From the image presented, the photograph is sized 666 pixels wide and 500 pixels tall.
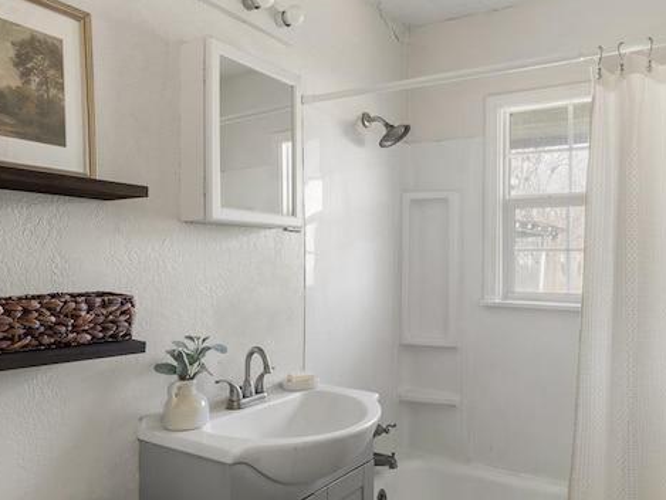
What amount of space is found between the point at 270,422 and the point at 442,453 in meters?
1.36

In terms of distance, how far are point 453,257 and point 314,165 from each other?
915 mm

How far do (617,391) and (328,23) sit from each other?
6.02 feet

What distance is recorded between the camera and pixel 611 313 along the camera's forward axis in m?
1.49

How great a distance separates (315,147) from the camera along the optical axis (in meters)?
2.23

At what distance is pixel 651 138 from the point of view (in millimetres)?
1506

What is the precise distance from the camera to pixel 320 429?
1.73 metres

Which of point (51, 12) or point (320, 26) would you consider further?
point (320, 26)

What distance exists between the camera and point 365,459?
1.76 metres

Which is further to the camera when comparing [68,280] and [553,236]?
[553,236]

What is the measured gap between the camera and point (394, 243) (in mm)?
2761

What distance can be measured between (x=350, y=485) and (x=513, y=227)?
154cm

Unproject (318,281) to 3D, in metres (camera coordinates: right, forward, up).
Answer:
(-0.06, 2.22, -0.14)

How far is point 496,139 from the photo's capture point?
2.59m

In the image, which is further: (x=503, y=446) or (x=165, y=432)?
(x=503, y=446)

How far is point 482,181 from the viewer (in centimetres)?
262

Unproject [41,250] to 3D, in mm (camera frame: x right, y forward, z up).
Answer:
(-680, 1297, -3)

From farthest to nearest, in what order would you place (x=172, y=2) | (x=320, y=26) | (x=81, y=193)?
(x=320, y=26)
(x=172, y=2)
(x=81, y=193)

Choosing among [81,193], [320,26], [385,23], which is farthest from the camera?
[385,23]

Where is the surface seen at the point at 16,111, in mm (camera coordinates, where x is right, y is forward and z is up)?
(-696, 1237, 305)

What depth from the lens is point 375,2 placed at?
8.45 ft

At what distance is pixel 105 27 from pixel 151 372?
0.93m

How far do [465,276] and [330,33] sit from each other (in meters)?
1.32
